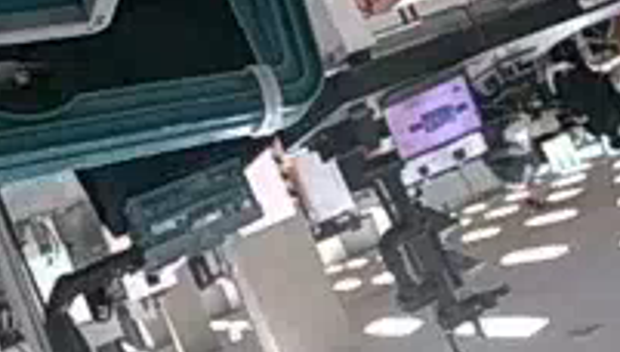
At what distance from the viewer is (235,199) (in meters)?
2.504

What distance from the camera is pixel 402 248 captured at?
236.1 cm

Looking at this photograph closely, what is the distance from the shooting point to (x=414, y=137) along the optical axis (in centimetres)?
218.6

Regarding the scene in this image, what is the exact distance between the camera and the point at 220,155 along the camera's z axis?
2533 millimetres

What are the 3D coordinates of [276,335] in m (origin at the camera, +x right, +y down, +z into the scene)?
(-0.329, 1.471, 6.237)

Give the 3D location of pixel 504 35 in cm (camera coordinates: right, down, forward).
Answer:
(60.2, -44.3, 214.6)

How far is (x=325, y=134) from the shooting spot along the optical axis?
2.268 metres

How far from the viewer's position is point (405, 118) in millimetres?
2170

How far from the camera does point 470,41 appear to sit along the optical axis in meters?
2.105

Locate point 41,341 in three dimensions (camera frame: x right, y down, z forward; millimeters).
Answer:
(-1063, 654, 2575)

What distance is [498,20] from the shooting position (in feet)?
7.091

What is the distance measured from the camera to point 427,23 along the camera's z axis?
7.059ft
